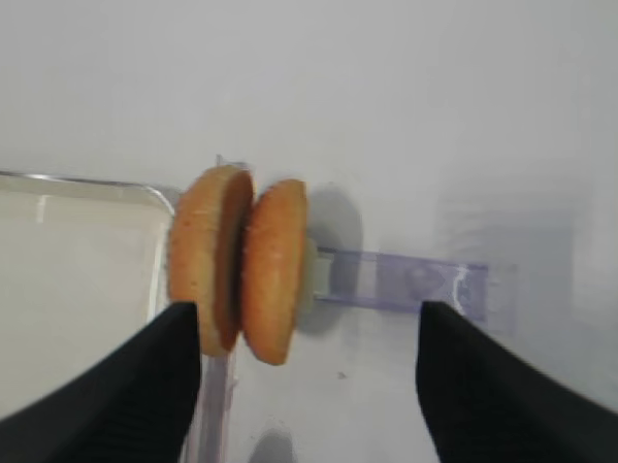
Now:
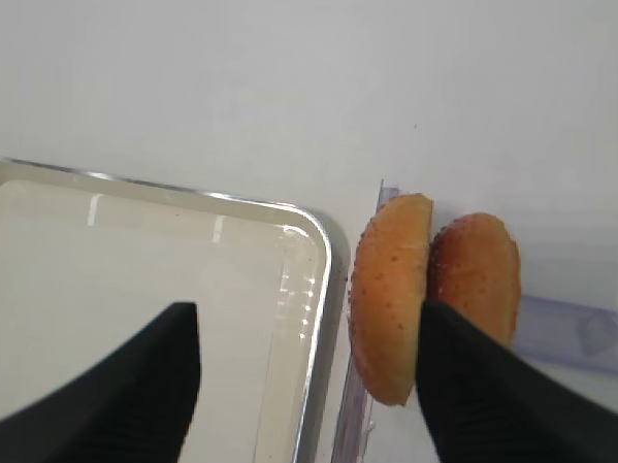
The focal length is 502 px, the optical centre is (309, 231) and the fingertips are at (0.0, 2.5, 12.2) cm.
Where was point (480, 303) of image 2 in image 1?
[271, 258]
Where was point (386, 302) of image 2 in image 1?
[182, 263]
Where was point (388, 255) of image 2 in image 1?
[182, 221]
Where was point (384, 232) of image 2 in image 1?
[185, 201]
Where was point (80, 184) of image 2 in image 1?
out of view
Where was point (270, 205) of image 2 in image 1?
[119, 185]
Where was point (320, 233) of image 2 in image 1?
[169, 209]
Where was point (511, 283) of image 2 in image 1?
[298, 238]
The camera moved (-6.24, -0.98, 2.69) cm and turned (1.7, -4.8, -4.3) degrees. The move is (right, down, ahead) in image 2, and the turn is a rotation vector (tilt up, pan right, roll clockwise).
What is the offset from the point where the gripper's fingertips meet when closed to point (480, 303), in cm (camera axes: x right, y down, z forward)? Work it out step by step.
Same point in image 1: (271, 258)
Lens distortion: small
With the camera's turn undone = (271, 258) rotated by (-1.7, 4.8, 4.3) degrees = (311, 272)
Disparity in x = 311 - 480 = -169 px
Pixels from centre = 311 - 309 = 2 px
Depth = (focal length * move right - pixels from centre * move ahead) / disparity = (502 * (-6.24) - 2 * 2.69) / (-169) = (-3132.48 - 5.38) / (-169) = -3137.86 / (-169) = 18.6 cm
Right of the camera = (x - centre x) * depth / focal length = (480 - 309) * 18.6 / 502 = 6.3 cm
Down from the camera = (y - centre y) * depth / focal length = (303 - 231) * 18.6 / 502 = 2.7 cm
From the fingertips = (right, down, depth) - fingertips = (6.3, 2.7, 18.6) - (0.0, 2.5, 12.2) = (6.3, 0.2, 6.4) cm
Would the fingertips close on that exact spot? no
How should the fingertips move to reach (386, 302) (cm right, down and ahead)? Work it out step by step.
Same point in image 1: (182, 263)
Lens distortion: small
With the camera's turn undone = (182, 263) rotated by (-1.7, 4.8, 4.3) degrees = (223, 269)
Disparity in x = 223 - 386 = -163 px
Pixels from centre = 223 - 309 = -86 px
Depth = (focal length * move right - pixels from centre * move ahead) / disparity = (502 * (-6.24) - (-86) * 2.69) / (-163) = (-3132.48 - (-231.34)) / (-163) = -2901.14 / (-163) = 17.8 cm
Right of the camera = (x - centre x) * depth / focal length = (386 - 309) * 17.8 / 502 = 2.7 cm
Down from the camera = (y - centre y) * depth / focal length = (302 - 231) * 17.8 / 502 = 2.5 cm
From the fingertips = (right, down, depth) - fingertips = (2.7, 2.5, 17.8) - (0.0, 2.5, 12.2) = (2.7, 0.0, 5.6) cm
Would the fingertips close on that exact spot? no
